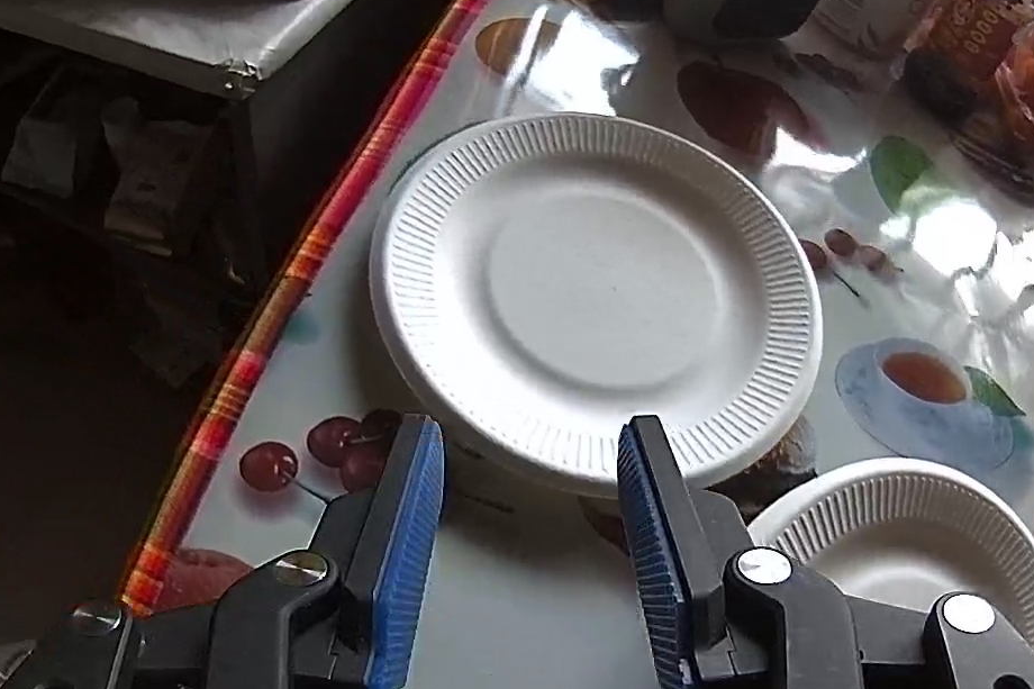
**Question:** width check, the white ribbed paper plate at x=569, y=274 vs 80 millimetres: is it wider
**Answer:** Yes

**Question:** Which lies at the greater depth: the jar at x=968, y=36 or the white ribbed paper plate at x=569, y=274?
**Answer:** The jar

**Question:** How far from the white ribbed paper plate at x=569, y=274 is the jar at x=968, y=36?
**Answer:** Approx. 349 millimetres

